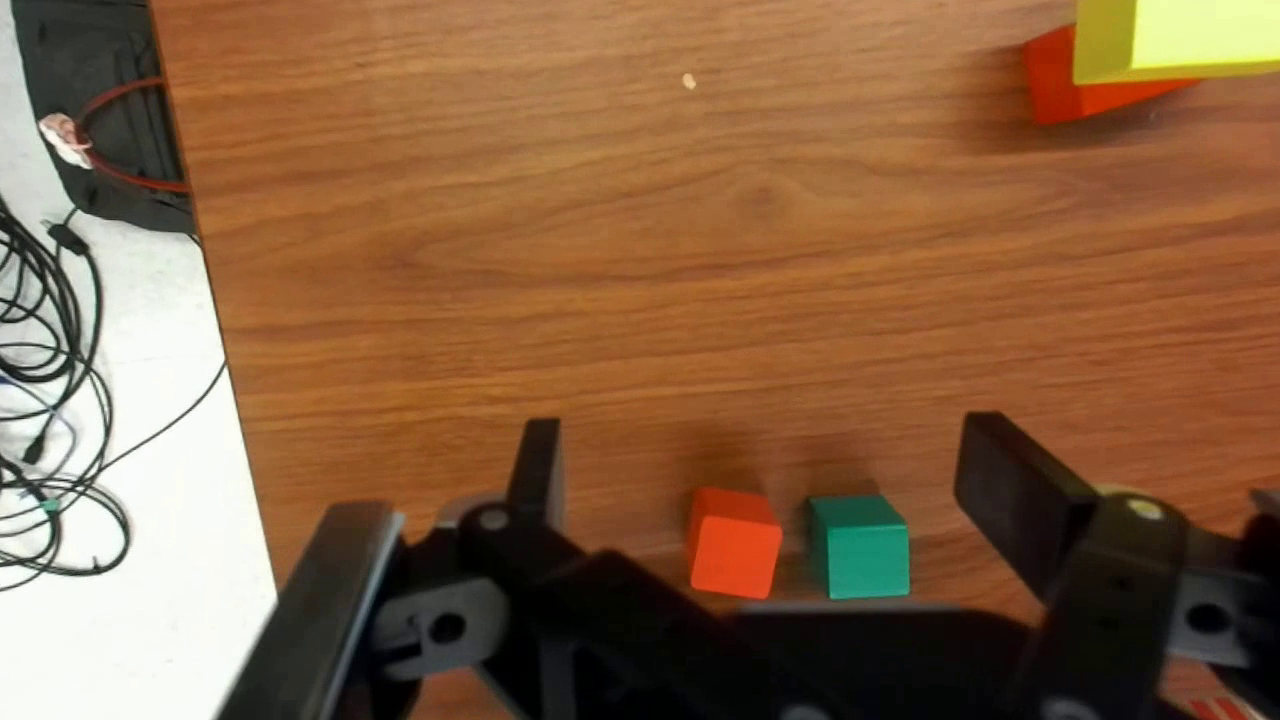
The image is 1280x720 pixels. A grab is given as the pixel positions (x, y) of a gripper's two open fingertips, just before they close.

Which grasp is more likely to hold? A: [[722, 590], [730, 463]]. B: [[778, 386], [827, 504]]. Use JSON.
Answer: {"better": "A", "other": "misses"}

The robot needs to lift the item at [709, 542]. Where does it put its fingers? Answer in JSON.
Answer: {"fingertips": [[662, 519], [792, 539]]}

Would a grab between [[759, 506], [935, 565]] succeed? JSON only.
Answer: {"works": false, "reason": "blocked"}

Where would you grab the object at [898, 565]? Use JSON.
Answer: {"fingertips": [[845, 465], [857, 599]]}

